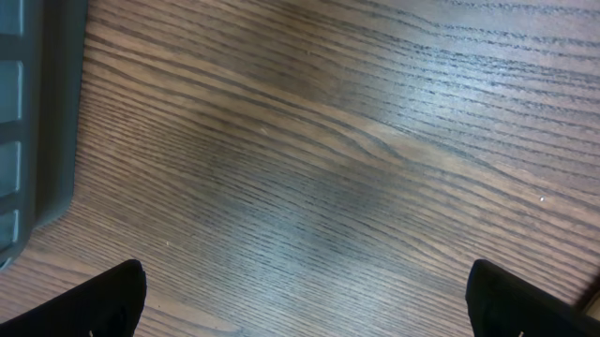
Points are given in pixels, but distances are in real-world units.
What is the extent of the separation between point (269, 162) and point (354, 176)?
0.049 metres

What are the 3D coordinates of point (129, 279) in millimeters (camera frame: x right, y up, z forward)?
(-50, -32, 88)

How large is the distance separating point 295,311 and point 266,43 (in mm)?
167

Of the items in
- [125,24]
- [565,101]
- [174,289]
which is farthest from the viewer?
[174,289]

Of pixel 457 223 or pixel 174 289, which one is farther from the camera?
pixel 174 289

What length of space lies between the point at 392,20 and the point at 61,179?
0.214 metres

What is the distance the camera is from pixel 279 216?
0.185 meters

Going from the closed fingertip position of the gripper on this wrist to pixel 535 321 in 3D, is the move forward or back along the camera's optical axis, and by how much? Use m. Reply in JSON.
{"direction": "back", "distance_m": 0.033}

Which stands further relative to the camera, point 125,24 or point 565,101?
point 125,24

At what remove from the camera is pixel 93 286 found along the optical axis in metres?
0.075

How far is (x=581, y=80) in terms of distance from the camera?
14.2 centimetres

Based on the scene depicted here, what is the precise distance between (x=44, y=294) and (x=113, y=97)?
174 millimetres

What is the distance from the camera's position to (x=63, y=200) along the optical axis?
19.6 centimetres

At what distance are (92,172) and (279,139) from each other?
128 millimetres

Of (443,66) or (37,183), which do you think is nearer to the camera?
(443,66)

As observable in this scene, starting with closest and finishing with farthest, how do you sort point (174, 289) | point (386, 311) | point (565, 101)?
point (565, 101)
point (386, 311)
point (174, 289)

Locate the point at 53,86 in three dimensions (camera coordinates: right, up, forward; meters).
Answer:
(-0.134, 0.045, 0.163)

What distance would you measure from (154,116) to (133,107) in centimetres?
1.4

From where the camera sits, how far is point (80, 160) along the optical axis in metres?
0.195

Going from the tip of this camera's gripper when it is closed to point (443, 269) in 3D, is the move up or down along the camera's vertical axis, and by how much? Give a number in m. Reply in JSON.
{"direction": "down", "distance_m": 0.025}

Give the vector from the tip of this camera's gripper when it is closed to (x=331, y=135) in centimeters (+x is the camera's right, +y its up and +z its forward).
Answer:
(1.7, 5.2, 7.1)

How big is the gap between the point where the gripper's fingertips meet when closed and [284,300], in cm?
12.0

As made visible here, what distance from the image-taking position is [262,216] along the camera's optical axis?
187mm

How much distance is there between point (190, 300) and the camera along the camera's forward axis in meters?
0.214

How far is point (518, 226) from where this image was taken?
6.51 inches

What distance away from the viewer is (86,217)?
0.207 meters

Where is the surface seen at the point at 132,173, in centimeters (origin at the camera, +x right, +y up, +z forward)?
(-10.7, -0.3, 19.2)
